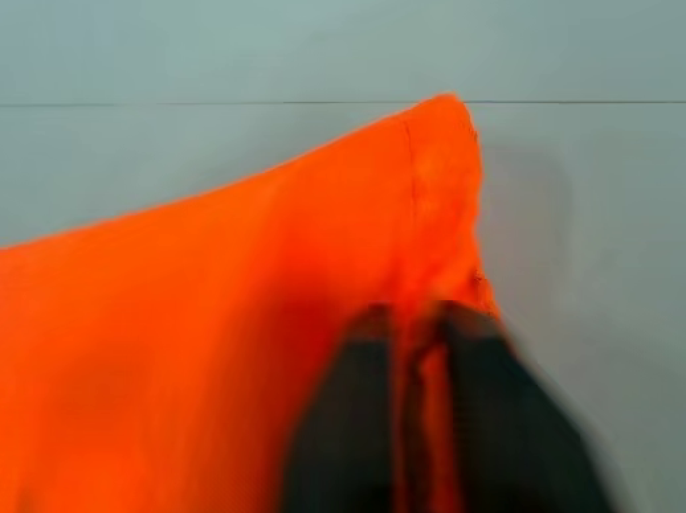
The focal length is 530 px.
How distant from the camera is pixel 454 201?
0.392ft

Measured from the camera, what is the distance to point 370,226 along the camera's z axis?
0.115 metres

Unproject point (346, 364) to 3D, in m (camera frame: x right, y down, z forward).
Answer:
(0.000, 0.015, 0.074)

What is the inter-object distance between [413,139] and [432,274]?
0.116 feet

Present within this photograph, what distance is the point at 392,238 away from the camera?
112 millimetres

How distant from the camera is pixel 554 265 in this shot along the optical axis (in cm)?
12.1

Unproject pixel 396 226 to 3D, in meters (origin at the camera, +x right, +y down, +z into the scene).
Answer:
(0.012, -0.006, 0.114)

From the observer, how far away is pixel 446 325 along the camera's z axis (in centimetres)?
8.0

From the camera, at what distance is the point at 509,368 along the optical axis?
0.230 ft

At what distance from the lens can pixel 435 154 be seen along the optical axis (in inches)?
4.85

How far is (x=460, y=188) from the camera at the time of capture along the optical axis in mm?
122

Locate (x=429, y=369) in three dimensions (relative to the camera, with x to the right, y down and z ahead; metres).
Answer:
(0.014, 0.019, 0.085)

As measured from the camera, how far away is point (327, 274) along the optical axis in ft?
0.366
